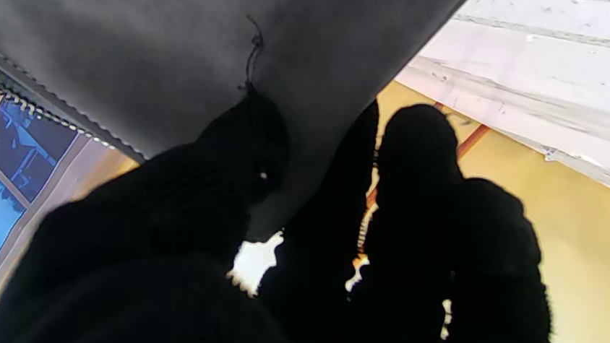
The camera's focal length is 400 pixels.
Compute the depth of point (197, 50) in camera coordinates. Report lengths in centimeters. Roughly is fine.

13

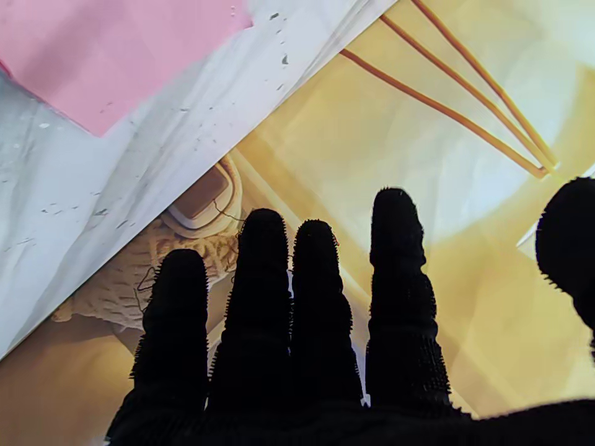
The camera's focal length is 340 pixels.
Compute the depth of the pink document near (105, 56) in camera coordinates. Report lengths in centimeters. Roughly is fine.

23

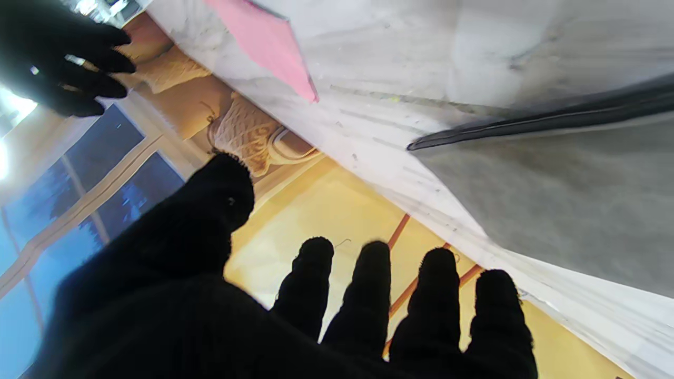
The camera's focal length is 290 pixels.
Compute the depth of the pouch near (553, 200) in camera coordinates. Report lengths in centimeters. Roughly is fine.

21

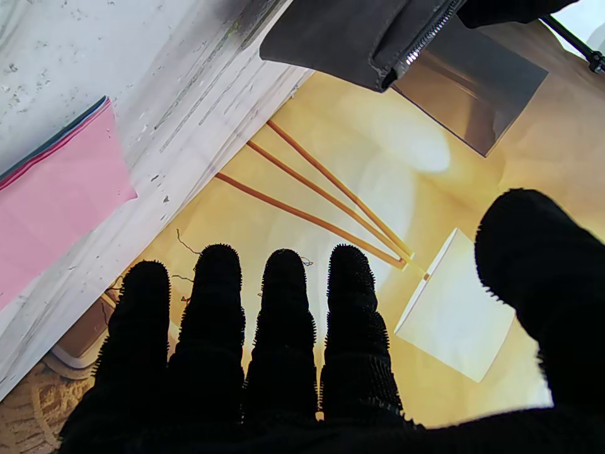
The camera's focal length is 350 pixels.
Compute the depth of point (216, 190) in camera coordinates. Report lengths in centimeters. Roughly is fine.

59

